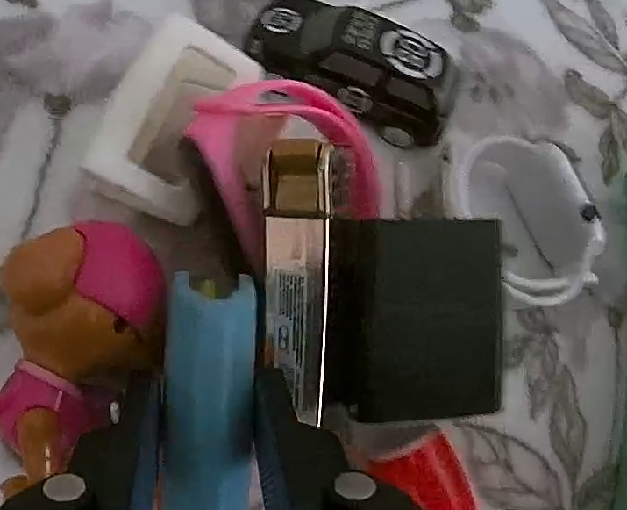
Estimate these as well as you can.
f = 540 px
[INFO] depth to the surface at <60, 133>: 15.3 centimeters
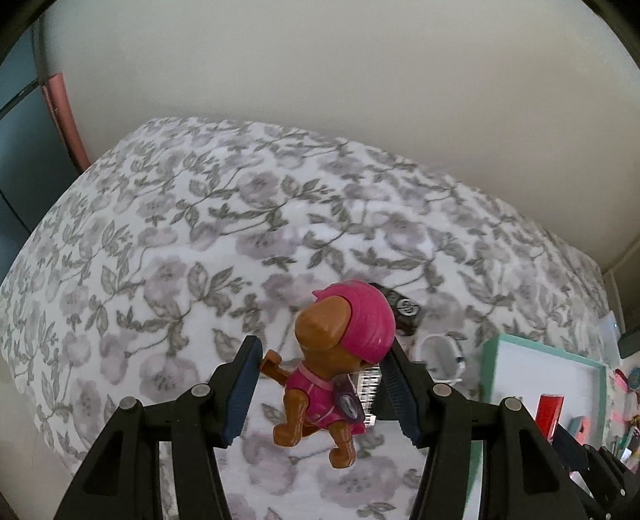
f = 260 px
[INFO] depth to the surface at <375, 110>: 41.5 centimeters
